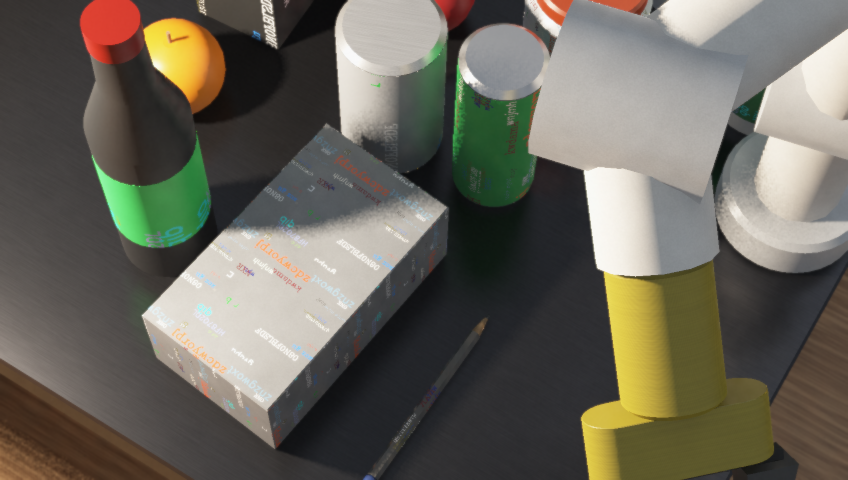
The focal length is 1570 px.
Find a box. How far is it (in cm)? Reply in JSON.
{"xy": [298, 284], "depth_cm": 91.2}
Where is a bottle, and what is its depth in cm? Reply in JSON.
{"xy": [144, 146], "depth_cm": 85.2}
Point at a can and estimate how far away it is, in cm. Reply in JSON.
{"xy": [393, 78], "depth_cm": 91.5}
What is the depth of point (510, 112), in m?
0.903
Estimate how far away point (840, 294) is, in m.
1.838
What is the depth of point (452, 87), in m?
1.050
